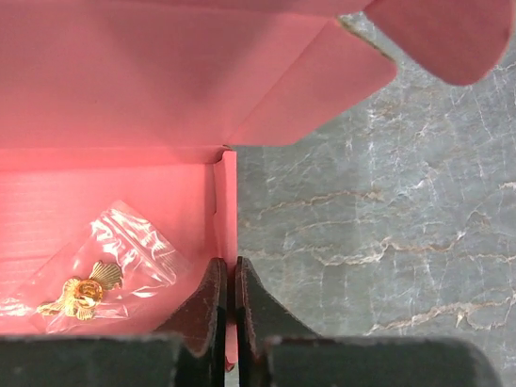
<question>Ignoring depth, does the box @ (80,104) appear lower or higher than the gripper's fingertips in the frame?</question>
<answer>Higher.</answer>
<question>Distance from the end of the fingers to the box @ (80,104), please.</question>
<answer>85 mm.</answer>
